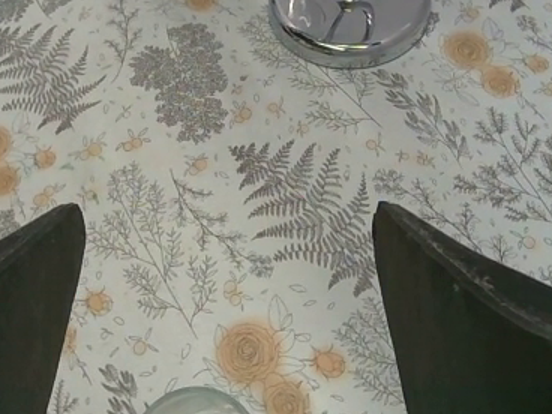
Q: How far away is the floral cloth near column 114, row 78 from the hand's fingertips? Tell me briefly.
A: About 41cm straight-line.
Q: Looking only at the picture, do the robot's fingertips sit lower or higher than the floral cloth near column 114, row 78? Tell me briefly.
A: In the picture, the robot's fingertips appear lower than the floral cloth near column 114, row 78.
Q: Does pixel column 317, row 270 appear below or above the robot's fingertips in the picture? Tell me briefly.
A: Pixel column 317, row 270 appears below the robot's fingertips in the picture.
